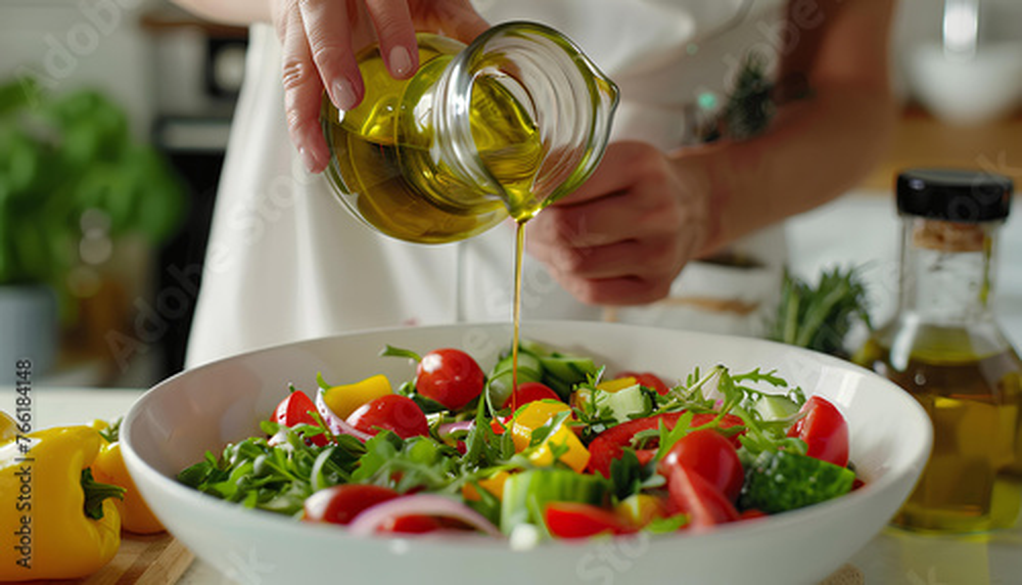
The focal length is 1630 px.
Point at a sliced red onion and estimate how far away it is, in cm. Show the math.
Location: (420, 510)
Edges: (348, 524), (491, 522)
Size in pixels = sqrt((491 - 348)^2 + (524 - 522)^2) = 143 px
True size: about 4.7 cm
Distance = focal length * true size / size in pixels = 1630 * 4.7 / 143 = 53.6 cm
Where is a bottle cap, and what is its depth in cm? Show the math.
Location: (953, 195)
Edges: (898, 191), (1010, 199)
Size in pixels = sqrt((1010 - 898)^2 + (199 - 191)^2) = 112 px
True size: about 4.7 cm
Distance = focal length * true size / size in pixels = 1630 * 4.7 / 112 = 68.4 cm
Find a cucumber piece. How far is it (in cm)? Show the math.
Location: (792, 481)
Edges: (742, 487), (853, 475)
Size in pixels = sqrt((853 - 742)^2 + (487 - 475)^2) = 112 px
True size: about 3.8 cm
Distance = focal length * true size / size in pixels = 1630 * 3.8 / 112 = 55.3 cm
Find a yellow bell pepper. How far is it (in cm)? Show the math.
Location: (123, 479)
Edges: (97, 422), (146, 532)
Size in pixels = sqrt((146 - 97)^2 + (532 - 422)^2) = 120 px
True size: about 4.9 cm
Distance = focal length * true size / size in pixels = 1630 * 4.9 / 120 = 66.6 cm
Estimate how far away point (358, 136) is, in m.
0.66
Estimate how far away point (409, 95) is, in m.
0.66
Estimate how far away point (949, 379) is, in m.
0.69
